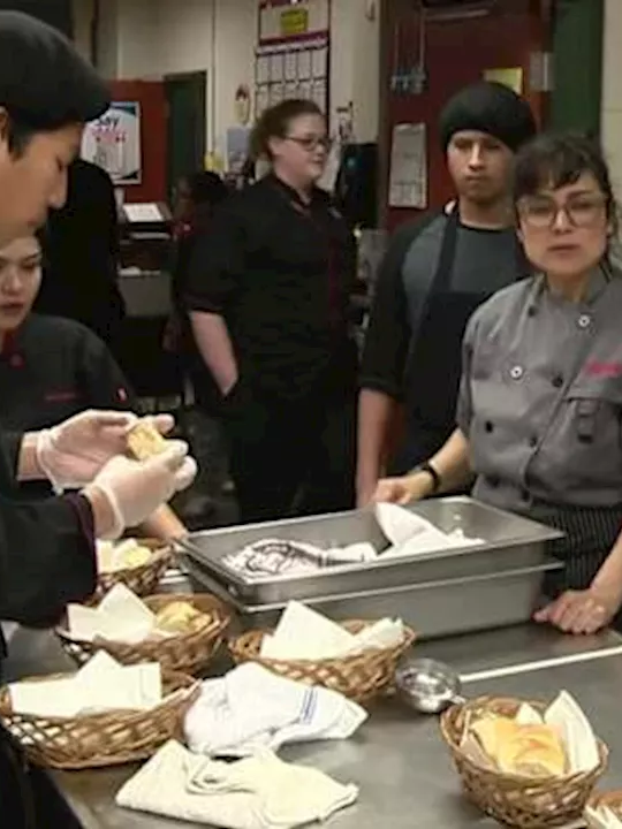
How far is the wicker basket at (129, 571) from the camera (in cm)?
227.9
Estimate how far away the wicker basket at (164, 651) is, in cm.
196.6
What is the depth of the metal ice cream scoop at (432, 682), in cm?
193.0
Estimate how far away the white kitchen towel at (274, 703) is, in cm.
179.1
